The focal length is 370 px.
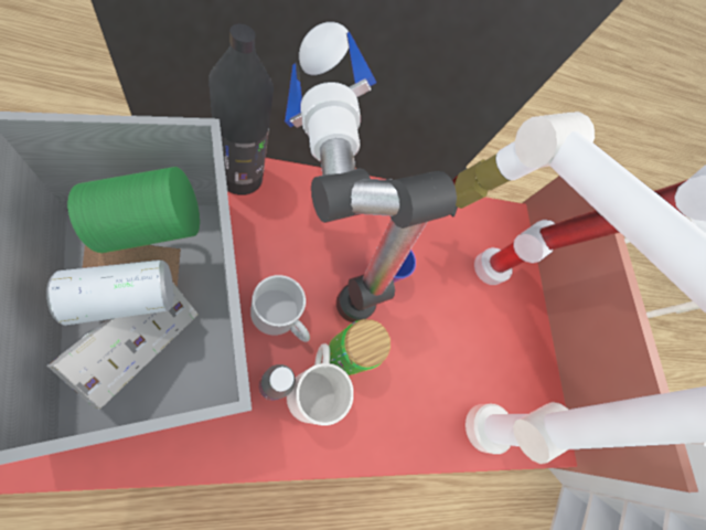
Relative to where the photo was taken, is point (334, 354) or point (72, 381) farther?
point (334, 354)

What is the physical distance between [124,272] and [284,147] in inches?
32.10

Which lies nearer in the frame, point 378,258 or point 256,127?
point 378,258

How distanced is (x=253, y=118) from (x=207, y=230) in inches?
9.23

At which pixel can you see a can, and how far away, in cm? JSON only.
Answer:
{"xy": [109, 292], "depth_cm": 43.8}

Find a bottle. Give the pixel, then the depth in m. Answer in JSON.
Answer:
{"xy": [242, 110], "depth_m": 0.517}

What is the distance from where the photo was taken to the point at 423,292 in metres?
0.759

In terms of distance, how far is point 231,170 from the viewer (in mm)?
647

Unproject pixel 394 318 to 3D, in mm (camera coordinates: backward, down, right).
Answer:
(-720, 104, 80)

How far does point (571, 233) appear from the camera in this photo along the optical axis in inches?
23.89

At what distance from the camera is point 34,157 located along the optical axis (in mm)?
492

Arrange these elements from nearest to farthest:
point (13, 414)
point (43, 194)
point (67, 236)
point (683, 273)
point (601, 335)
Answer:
point (683, 273)
point (13, 414)
point (43, 194)
point (67, 236)
point (601, 335)

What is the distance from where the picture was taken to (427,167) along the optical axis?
126.4 cm

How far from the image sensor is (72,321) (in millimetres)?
442

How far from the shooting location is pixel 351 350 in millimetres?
547

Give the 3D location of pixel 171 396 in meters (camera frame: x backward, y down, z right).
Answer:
(-0.566, 0.201, -0.276)

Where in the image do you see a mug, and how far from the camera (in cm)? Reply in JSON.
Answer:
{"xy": [279, 307], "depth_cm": 66.0}

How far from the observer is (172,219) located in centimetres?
43.6

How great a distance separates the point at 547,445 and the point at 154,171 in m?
0.626

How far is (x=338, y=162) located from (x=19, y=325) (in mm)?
427

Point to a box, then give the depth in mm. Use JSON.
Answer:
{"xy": [119, 350], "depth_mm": 472}
